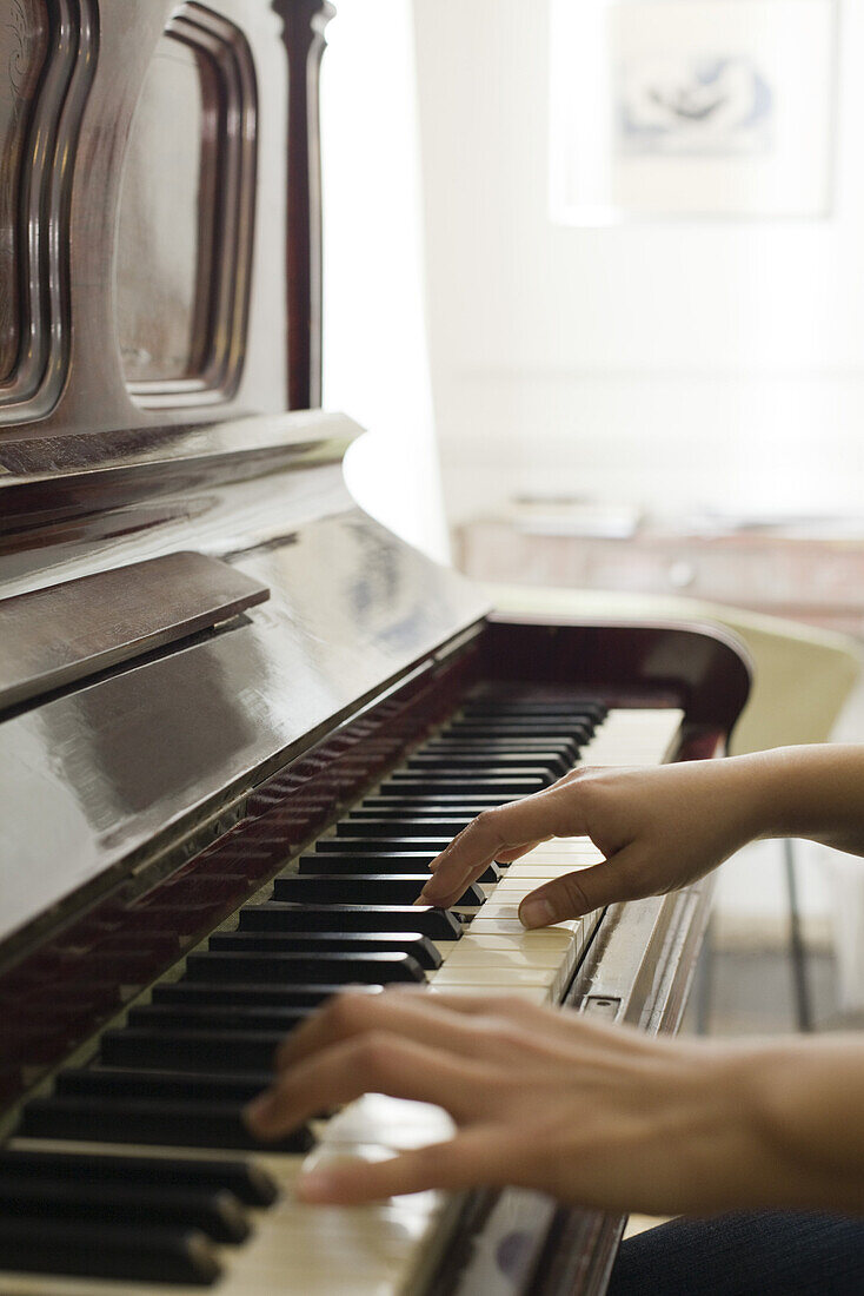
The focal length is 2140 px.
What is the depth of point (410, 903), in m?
0.924
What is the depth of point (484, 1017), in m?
0.690
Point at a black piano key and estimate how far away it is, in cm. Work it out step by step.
Position in the image: (150, 1113)
Edges: (25, 1109), (307, 1126)
Apparent span = √((307 - 25)² + (1126 - 1109)²) = 283 px
Real span ≈ 9.3 cm
Depth = focal length × real span / apparent span = 2140 × 9.3 / 283 = 70.3 cm
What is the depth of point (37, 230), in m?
1.024
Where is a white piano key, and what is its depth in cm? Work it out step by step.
Position in the image: (499, 977)
Edges: (434, 976), (559, 977)
Apparent span = √((559 - 434)² + (977 - 976)²) = 125 px
Real span ≈ 4.9 cm
Depth = focal length × real span / apparent span = 2140 × 4.9 / 125 = 83.9 cm
